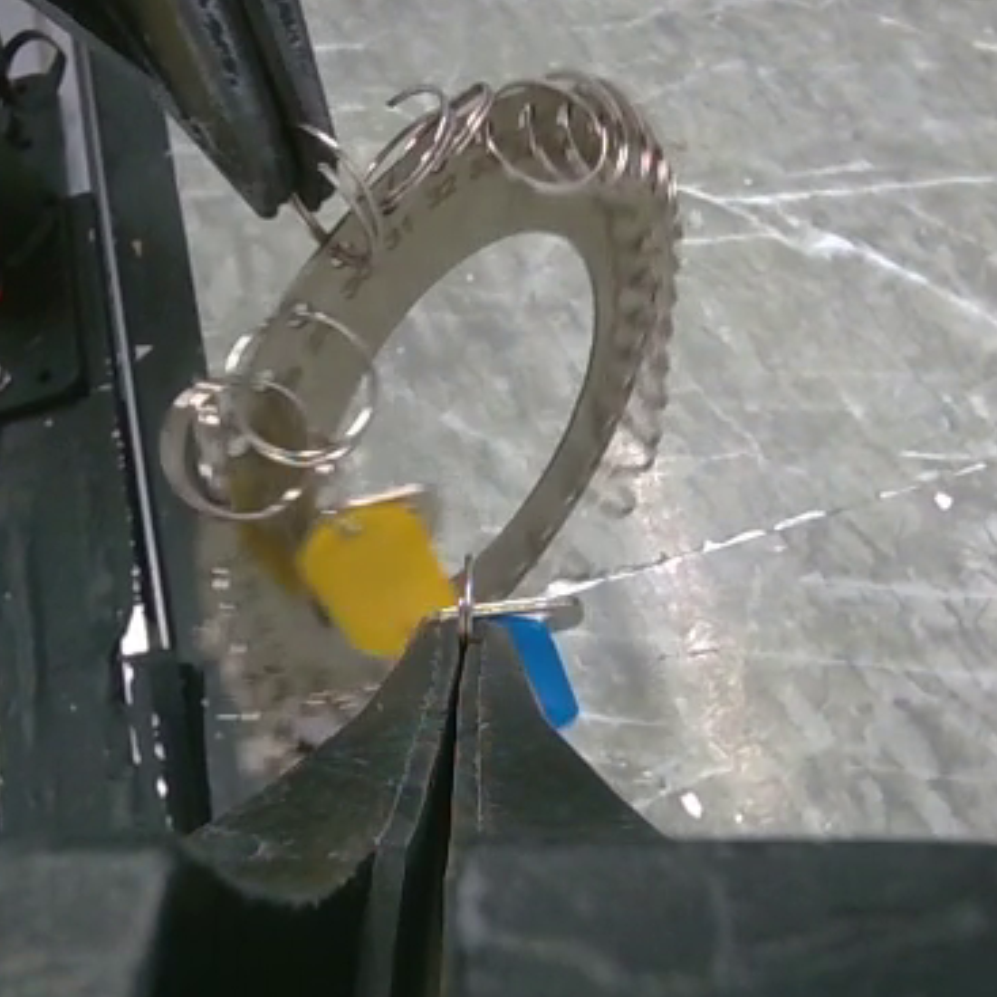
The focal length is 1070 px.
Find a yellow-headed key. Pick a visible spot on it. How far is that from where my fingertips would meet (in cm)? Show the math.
Where the fingertips would meet: at (462, 646), depth ≈ 14.9 cm
Yellow-headed key: at (370, 566), depth ≈ 18.1 cm
Ahead = object depth − fingertip depth = 18.1 − 14.9 = 3.2 cm
Right of the fingertips ≈ -1.7 cm
Down from the fingertips ≈ -0.9 cm
Straight-line distance = √(ahead² + right² + down²) = √(3.2² + (-1.7)² + (-0.9)²) = 3.7 cm
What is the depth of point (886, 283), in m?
0.42
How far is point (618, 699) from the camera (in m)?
0.37
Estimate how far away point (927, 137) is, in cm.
45.4
